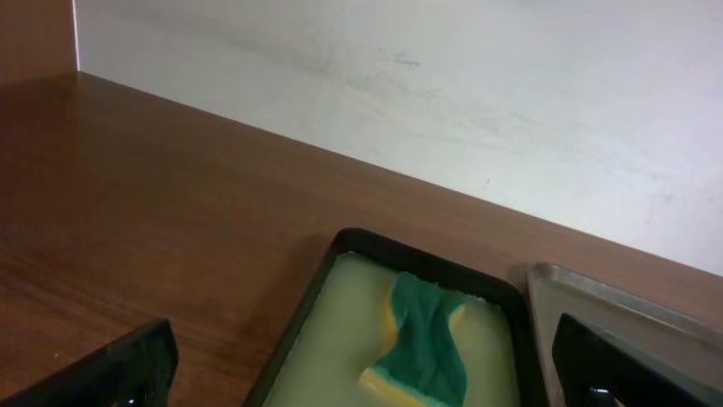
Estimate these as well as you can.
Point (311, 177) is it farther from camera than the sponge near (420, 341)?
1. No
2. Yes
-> 2.
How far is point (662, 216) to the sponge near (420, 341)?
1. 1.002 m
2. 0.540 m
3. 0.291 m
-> 2.
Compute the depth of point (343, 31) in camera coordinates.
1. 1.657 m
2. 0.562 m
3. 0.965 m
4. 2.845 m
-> 2.
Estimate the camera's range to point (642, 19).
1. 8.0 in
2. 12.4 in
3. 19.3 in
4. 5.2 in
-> 3.
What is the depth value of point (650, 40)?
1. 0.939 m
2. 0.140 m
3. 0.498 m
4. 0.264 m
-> 3.
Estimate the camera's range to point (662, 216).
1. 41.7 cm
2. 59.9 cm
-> 2.
